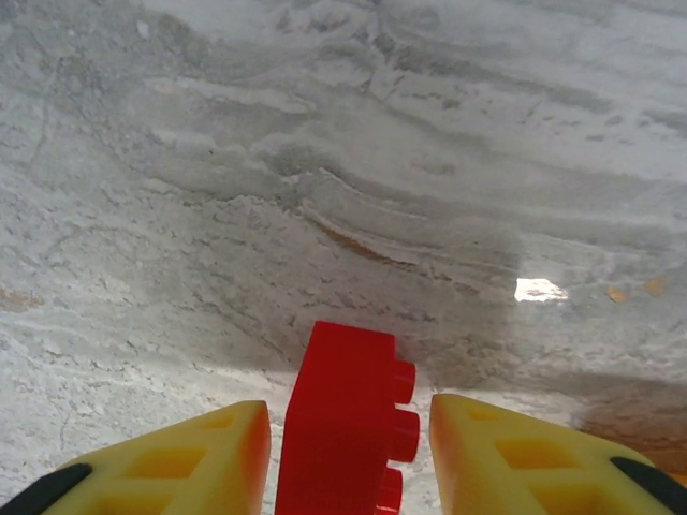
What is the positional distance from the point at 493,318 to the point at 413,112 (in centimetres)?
4.9

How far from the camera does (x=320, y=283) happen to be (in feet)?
0.315

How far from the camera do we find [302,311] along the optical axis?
99 millimetres

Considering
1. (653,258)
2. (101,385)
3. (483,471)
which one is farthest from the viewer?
(101,385)

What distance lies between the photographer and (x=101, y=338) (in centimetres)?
10.9

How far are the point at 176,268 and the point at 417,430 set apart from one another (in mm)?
65

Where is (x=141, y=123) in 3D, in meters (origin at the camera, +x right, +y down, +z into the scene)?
(-0.042, -0.028, 0.086)

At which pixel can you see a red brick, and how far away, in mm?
[341, 424], 73 mm

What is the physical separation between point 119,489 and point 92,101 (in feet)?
0.241

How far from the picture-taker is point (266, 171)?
87 mm

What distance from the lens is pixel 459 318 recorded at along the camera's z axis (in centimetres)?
9.6

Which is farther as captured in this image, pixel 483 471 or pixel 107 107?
pixel 107 107

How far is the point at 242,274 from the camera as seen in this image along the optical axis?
9.7 centimetres

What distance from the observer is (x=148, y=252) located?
3.85 inches

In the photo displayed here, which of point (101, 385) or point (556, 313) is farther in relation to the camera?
point (101, 385)

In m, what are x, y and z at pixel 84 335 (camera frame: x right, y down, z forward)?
(-0.069, 0.020, 0.109)

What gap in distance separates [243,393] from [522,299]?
0.074 m

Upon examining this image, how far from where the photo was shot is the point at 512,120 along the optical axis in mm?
79
